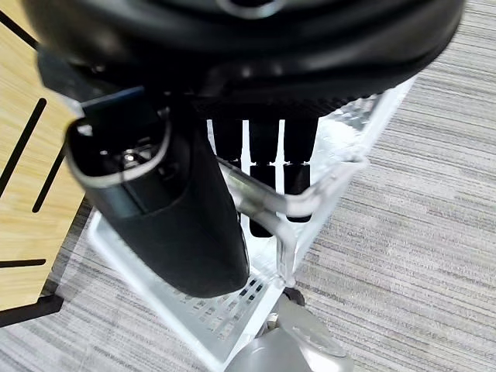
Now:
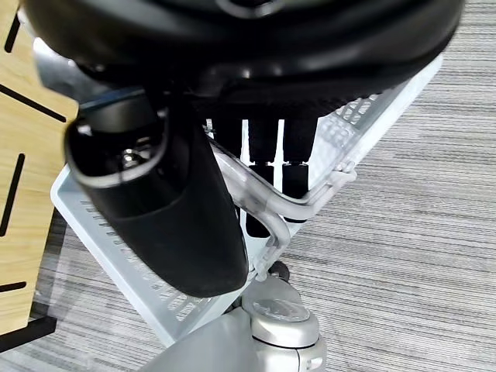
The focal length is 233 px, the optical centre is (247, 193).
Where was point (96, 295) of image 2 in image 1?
[108, 284]
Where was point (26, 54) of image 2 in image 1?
hidden
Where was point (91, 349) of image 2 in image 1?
[92, 337]
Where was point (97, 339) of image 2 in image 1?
[101, 327]
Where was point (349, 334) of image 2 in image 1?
out of view
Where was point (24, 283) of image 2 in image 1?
[44, 260]
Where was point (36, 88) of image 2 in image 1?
hidden
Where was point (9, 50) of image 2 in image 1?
hidden
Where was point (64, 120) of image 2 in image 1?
hidden
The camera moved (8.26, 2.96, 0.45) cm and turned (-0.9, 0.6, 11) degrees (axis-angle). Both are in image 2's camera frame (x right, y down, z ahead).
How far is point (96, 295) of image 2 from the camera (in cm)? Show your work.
In image 1: (108, 284)
Lens distortion: small
Without the rotation = (108, 284) rotated by (0.9, -0.6, -11) degrees = (125, 305)
Disparity in x = 125 − 96 = 29 px
Pixels from centre = 125 − 247 = -122 px
Depth = (focal length × move right − pixels from centre × move ahead) ÷ disparity = (233 × 8.26 − (-122) × 0.45) ÷ 29 = (1924.58 − (-54.9)) ÷ 29 = 1979.48 ÷ 29 = 68.3 cm
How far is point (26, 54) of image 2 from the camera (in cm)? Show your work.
In image 1: hidden, so can't triangulate
Depth by eye ≈ 51.7 cm
